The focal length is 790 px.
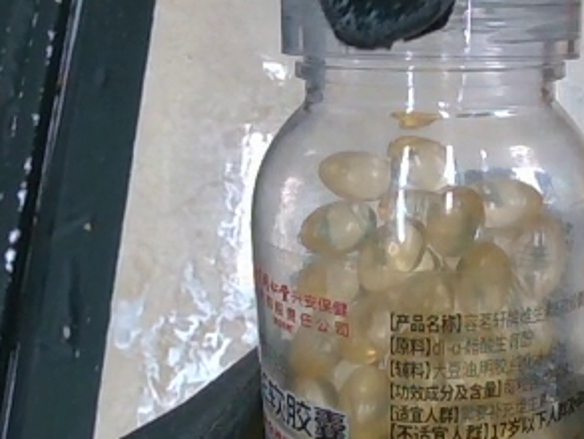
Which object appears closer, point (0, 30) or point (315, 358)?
point (315, 358)

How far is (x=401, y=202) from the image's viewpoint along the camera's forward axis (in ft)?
0.301

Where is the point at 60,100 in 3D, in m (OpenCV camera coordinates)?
(-0.098, -0.051, 0.367)

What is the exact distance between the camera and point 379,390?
3.73 inches

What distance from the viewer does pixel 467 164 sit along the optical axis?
9.2cm

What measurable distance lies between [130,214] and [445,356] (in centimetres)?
26.4

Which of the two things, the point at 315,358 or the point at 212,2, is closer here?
the point at 315,358

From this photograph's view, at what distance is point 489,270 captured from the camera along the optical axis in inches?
3.59

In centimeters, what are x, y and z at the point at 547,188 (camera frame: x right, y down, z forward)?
(3.1, -0.4, 9.4)

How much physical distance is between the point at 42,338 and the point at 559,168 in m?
0.277

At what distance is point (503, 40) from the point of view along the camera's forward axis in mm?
90

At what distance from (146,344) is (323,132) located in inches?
9.50

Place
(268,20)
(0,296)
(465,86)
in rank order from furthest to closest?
(268,20)
(0,296)
(465,86)

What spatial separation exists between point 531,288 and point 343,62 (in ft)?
0.116

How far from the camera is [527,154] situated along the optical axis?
0.307 ft

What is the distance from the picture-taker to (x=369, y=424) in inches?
3.79

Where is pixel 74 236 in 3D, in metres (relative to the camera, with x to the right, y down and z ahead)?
(-0.088, 0.008, 0.345)

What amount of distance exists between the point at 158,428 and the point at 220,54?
275mm

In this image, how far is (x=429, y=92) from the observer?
9.2 centimetres

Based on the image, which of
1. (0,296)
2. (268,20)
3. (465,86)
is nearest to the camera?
(465,86)

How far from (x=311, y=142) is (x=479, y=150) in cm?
2.1

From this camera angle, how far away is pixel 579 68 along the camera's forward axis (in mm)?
332

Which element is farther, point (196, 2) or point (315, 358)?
point (196, 2)
